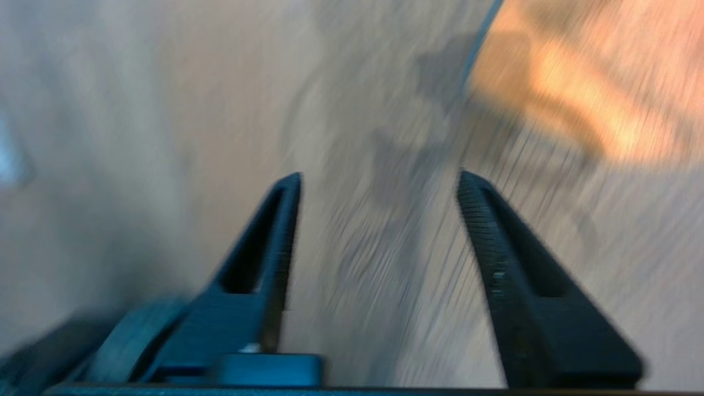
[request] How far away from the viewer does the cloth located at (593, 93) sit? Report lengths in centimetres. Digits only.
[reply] 18.9
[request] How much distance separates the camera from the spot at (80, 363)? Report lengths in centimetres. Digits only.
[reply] 40.6
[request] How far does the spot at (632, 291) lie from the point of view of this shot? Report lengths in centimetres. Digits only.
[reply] 24.7
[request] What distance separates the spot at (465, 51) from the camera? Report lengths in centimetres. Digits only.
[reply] 21.1
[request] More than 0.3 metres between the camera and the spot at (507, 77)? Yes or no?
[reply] no
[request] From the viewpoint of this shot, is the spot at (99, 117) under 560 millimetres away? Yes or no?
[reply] yes
